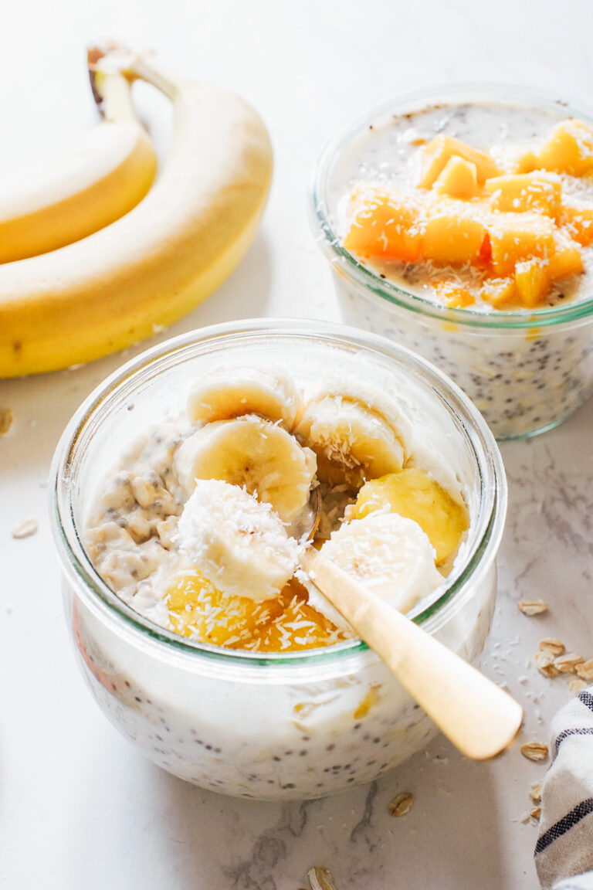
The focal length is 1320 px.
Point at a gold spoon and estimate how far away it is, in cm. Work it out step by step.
Pixel: (423, 664)
Endpoints: (306, 552), (509, 744)
Size in pixels = sqrt((509 - 306)^2 + (744 - 552)^2) = 279 px
Physical size: about 5.7 cm
Depth = focal length * physical size / size in pixels = 1320 * 5.7 / 279 = 27.0 cm
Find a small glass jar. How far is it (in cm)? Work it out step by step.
Pixel: (272, 691)
Endpoints: (236, 794), (307, 324)
Size in pixels = sqrt((307 - 236)^2 + (794 - 324)^2) = 475 px
Physical size: about 11.2 cm
Depth = focal length * physical size / size in pixels = 1320 * 11.2 / 475 = 31.1 cm
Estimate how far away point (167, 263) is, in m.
0.441
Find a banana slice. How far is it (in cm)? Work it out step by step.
Pixel: (250, 462)
Endpoints: (182, 444), (312, 480)
Size in pixels = sqrt((312 - 182)^2 + (480 - 444)^2) = 135 px
Physical size: about 3.4 cm
Depth = focal length * physical size / size in pixels = 1320 * 3.4 / 135 = 33.2 cm
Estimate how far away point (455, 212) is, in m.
0.410
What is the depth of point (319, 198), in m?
0.433
